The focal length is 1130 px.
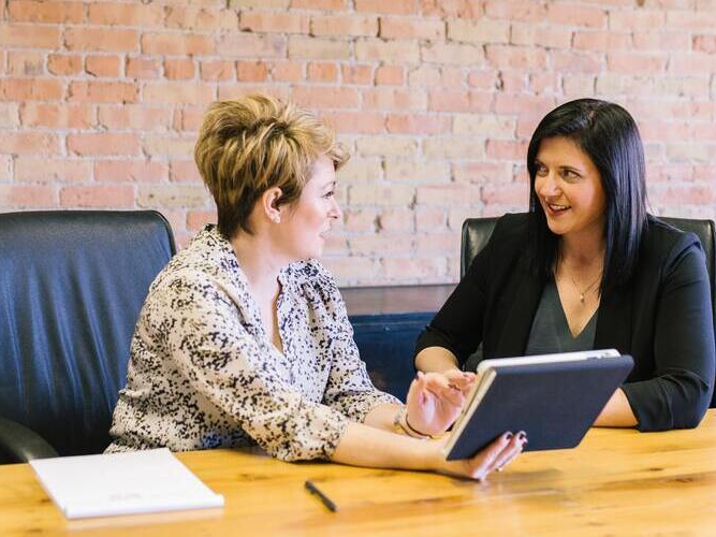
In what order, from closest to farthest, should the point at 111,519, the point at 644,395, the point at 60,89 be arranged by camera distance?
the point at 111,519 → the point at 644,395 → the point at 60,89

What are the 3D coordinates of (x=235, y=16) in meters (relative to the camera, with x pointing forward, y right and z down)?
(3.20, -0.35, -0.71)

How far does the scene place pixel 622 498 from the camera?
5.15 feet

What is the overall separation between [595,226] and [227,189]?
31.4 inches

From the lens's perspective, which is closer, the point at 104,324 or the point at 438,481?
the point at 438,481

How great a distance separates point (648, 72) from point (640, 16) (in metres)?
0.18

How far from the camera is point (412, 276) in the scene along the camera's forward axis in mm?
3484

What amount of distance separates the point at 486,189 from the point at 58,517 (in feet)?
7.58

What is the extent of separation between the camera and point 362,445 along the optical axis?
168 centimetres

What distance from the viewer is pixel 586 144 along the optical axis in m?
2.20

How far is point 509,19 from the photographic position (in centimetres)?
350

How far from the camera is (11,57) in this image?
3.01 metres

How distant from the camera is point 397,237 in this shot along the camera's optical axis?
136 inches

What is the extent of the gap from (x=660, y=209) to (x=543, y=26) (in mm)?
729

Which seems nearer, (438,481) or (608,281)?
(438,481)

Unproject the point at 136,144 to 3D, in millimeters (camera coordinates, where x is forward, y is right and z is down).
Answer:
(3154, -616, -345)

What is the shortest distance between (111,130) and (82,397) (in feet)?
3.71

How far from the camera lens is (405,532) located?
4.62ft

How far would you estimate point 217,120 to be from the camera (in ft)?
6.23

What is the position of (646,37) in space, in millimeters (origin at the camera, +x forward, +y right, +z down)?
(3670, 936, -750)

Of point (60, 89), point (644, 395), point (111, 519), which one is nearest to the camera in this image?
point (111, 519)

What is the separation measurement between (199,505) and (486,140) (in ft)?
7.36
